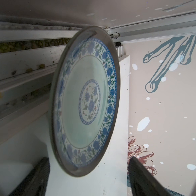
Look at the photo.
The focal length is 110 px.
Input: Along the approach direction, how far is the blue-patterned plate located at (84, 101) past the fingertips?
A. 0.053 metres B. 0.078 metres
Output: A. 0.053 metres
